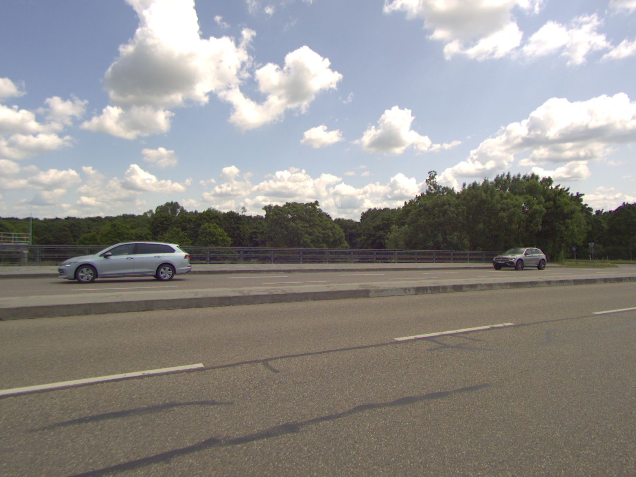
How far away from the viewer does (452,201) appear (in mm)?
46476

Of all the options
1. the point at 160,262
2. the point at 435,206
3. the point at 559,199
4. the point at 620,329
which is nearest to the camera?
the point at 620,329

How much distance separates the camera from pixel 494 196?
39.6m

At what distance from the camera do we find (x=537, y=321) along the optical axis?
7384 millimetres

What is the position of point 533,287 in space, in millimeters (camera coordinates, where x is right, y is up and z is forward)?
(6591, -1452, 12600)

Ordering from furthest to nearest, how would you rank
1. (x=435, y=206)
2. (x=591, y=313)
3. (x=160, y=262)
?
(x=435, y=206) → (x=160, y=262) → (x=591, y=313)

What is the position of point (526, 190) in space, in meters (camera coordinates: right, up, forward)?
(21.67, 4.78, 42.88)

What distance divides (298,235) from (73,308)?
233 feet

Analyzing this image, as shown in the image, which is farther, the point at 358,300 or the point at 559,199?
the point at 559,199

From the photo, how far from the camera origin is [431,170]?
63397 millimetres

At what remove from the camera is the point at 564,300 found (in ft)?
33.0

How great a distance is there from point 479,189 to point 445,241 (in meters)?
6.02

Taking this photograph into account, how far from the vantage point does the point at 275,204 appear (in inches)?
3009

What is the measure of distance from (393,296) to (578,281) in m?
9.07

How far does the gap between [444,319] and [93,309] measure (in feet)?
20.5

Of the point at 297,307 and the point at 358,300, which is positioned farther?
the point at 358,300

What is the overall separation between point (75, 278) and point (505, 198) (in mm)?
38395

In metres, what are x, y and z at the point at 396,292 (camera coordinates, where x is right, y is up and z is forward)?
(1.98, -1.32, 10.29)

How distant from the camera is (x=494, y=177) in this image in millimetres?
47445

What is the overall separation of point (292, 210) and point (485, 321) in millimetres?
67437

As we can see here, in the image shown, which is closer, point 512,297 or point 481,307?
point 481,307

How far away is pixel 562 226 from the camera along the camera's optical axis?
46.8 m

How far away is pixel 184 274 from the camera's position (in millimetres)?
16403
